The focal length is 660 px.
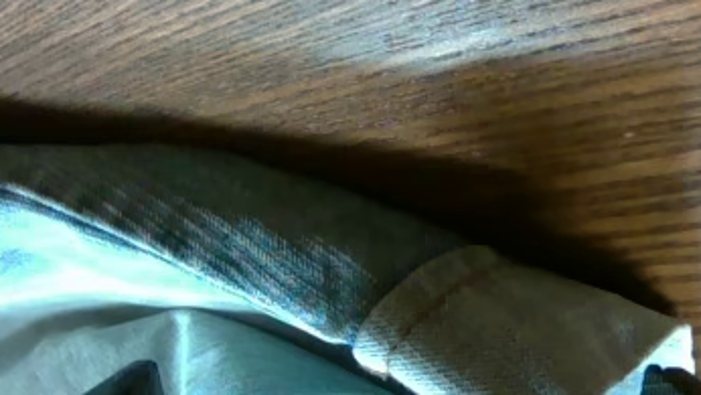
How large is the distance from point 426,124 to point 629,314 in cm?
4.6

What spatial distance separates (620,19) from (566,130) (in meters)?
0.021

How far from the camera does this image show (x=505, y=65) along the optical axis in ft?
0.298

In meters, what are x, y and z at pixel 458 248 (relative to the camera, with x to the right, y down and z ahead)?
(0.019, 0.009, 0.113)

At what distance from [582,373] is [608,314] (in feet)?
0.041

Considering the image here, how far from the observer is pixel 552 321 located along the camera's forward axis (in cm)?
10.2

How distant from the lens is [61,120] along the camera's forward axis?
5.98 inches

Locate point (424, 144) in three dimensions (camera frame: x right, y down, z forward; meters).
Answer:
(0.013, -0.009, 0.111)

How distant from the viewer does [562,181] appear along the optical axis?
0.341ft

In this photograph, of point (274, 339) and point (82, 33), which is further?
point (274, 339)

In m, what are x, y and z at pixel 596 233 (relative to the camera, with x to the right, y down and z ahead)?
(0.043, 0.006, 0.111)

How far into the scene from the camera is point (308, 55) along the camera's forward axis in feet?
0.346

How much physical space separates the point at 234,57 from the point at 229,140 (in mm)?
23

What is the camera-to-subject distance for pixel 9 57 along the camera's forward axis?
0.461 ft

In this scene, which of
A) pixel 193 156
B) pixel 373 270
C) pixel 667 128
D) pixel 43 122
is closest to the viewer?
pixel 667 128

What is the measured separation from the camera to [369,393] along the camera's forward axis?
0.506ft

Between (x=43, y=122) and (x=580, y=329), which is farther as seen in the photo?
(x=43, y=122)

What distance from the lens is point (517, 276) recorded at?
4.29 inches

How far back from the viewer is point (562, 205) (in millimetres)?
109

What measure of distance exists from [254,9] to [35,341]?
0.164m

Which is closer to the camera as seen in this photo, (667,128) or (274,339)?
(667,128)

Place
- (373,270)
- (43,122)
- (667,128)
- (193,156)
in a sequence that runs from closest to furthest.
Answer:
(667,128) → (373,270) → (193,156) → (43,122)

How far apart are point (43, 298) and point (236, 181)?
10.4 cm
